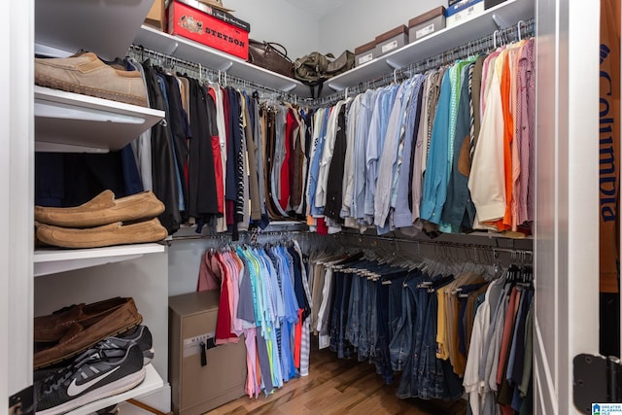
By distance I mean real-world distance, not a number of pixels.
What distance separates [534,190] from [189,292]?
6.79ft

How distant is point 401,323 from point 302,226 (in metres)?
1.23

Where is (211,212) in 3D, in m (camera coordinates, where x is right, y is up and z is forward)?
(-0.54, -0.03, 1.59)

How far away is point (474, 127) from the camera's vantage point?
1338mm

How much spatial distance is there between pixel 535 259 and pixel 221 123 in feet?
5.38

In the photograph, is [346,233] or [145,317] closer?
[145,317]

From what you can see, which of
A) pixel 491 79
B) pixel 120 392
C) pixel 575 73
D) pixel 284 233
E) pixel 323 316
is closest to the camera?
pixel 575 73

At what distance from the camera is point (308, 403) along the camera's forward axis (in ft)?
5.90

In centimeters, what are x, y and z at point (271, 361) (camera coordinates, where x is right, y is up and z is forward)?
(-26, -102, 196)

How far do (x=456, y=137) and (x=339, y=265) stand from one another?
116 cm

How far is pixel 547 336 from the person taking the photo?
2.15ft

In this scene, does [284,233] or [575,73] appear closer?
[575,73]

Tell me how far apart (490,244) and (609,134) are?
154 cm

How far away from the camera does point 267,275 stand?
1943 millimetres

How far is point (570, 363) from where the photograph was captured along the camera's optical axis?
428 millimetres

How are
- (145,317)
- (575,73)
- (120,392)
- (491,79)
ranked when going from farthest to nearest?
1. (145,317)
2. (491,79)
3. (120,392)
4. (575,73)

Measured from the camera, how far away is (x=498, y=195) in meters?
1.21

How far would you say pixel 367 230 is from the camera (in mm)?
2477

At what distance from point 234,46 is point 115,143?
1.22 meters

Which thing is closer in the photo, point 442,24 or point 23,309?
point 23,309

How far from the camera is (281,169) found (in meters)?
2.11

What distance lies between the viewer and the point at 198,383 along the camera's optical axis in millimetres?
1707

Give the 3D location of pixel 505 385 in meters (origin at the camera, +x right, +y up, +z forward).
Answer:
(0.83, -0.76, 1.26)
